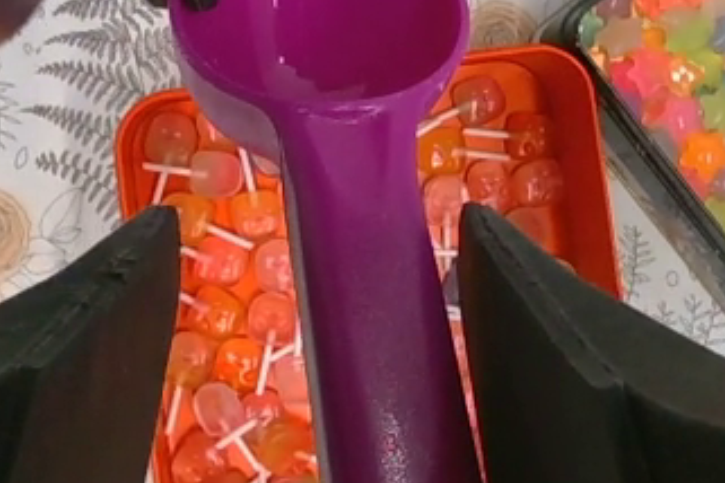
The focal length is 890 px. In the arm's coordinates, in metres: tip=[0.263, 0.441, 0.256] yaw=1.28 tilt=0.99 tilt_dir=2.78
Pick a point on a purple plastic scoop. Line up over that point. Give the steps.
Purple plastic scoop: pixel (328, 46)
Spot straight below the gripper: (317, 225)
Offset right in the picture ~ 0.006 m
Offset up in the picture ~ 0.039 m
Picture right, in the arm's axes = (cos(yaw), sin(yaw)) = (cos(1.28), sin(1.28)) = (0.287, 0.958)
Picture up, in the arm's axes = (-sin(yaw), cos(yaw)) = (-0.958, 0.287)
Move = offset right * picture right + offset up * picture up = 0.006 * (0.287, 0.958) + 0.039 * (-0.958, 0.287) = (-0.036, 0.017) m
Goal = tip + move = (0.263, 0.441) + (-0.036, 0.017) = (0.227, 0.458) m
Length of the move = sqrt((-0.036)**2 + 0.017**2) = 0.040 m
Lined up already (within 0.02 m)? 0.040 >= 0.02, so no
